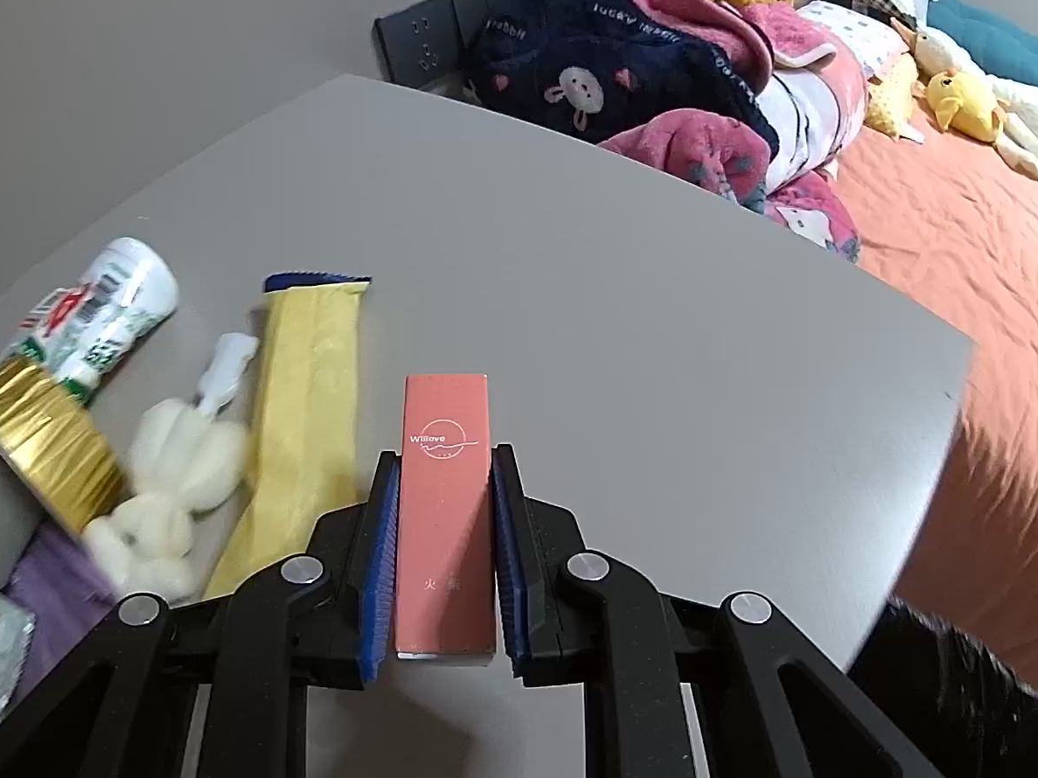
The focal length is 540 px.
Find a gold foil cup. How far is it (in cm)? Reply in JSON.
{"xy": [15, 406], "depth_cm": 12.9}
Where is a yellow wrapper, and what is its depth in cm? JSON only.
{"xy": [302, 464], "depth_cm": 15.2}
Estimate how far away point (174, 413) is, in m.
0.17
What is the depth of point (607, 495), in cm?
14.9
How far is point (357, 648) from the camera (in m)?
0.07
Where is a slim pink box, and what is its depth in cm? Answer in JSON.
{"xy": [442, 519], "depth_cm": 10.1}
